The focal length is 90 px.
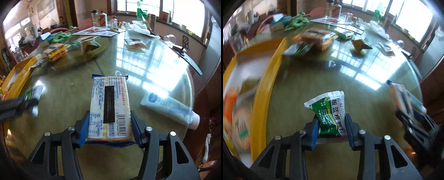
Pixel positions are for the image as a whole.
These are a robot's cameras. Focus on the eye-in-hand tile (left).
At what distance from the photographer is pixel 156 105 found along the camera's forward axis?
147mm

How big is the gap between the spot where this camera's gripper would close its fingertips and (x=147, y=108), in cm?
7.7

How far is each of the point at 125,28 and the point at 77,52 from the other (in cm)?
46.4

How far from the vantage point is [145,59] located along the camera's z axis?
254 mm

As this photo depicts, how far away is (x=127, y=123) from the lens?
10.1 centimetres

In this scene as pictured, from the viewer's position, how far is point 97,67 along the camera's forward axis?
0.773 feet

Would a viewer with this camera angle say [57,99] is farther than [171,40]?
No

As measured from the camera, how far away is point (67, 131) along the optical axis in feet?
0.229

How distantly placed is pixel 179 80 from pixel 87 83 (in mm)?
265

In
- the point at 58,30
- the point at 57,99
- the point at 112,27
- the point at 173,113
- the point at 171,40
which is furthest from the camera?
the point at 58,30

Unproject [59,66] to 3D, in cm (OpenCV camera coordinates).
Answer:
(-15.9, -7.9, 22.7)

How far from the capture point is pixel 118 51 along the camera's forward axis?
0.924 ft

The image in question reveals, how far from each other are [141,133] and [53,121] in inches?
6.72

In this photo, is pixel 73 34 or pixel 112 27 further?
pixel 112 27

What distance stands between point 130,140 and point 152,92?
12.4 cm

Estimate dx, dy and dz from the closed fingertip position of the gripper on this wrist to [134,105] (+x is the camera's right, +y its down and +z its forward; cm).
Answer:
(4.7, -0.8, 3.1)

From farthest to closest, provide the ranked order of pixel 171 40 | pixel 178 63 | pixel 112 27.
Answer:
1. pixel 112 27
2. pixel 171 40
3. pixel 178 63

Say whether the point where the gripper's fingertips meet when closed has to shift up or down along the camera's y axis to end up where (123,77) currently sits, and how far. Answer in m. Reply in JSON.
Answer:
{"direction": "up", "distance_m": 0.061}

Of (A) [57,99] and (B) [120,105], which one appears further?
(A) [57,99]

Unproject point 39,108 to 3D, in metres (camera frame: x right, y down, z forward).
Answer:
(-0.183, 0.044, 0.163)

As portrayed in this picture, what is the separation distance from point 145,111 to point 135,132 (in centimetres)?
8.1

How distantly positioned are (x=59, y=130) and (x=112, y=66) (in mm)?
210

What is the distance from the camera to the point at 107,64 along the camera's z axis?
243 mm

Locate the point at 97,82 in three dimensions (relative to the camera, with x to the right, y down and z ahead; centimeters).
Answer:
(-2.0, -1.4, 13.5)

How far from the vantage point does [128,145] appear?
0.312ft

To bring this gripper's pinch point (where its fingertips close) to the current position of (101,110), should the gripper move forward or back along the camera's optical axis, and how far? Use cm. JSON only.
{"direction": "back", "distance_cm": 1.9}

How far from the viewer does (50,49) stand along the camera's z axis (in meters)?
0.222
